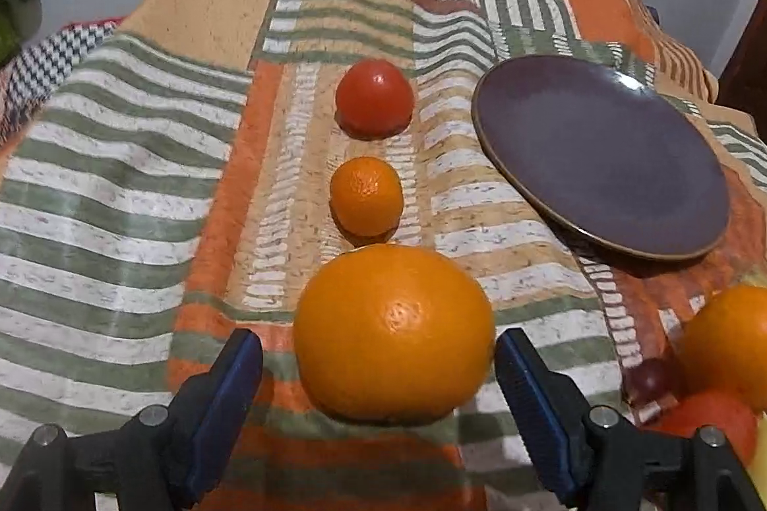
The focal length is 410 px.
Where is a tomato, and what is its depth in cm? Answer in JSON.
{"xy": [374, 97], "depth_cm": 22.7}
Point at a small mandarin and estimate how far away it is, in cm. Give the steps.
Location: (367, 196)
Opposite edges: (329, 206), (403, 194)
Span in the image = √((403 − 329)² + (206 − 194)²) = 75 px
Physical span ≈ 3.4 cm
Depth = focal length × physical span / span in the image = 410 × 3.4 / 75 = 18.6 cm
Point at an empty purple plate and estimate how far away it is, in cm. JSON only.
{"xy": [604, 155], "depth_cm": 23.2}
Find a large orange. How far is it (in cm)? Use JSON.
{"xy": [394, 333], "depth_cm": 10.5}
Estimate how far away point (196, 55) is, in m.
0.245
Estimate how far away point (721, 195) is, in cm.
20.0
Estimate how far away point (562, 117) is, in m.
0.249
